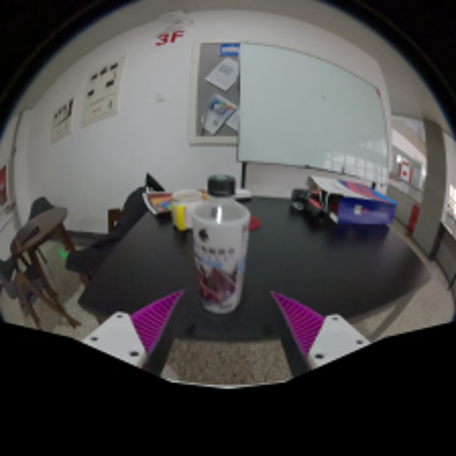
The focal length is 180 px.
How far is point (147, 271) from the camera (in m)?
0.313
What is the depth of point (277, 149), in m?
0.919
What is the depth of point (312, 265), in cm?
34.6
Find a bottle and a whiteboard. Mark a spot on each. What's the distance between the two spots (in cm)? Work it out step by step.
Bottle: at (220, 224), depth ≈ 17.7 cm
Whiteboard: at (296, 108), depth ≈ 82.1 cm
Difference across the image ≈ 80.9 cm
Depth difference = 82.1 − 17.7 = 64.4 cm
Total distance = √(difference across the image² + depth difference²) = √(80.9² + 64.4²) = 103.4 cm
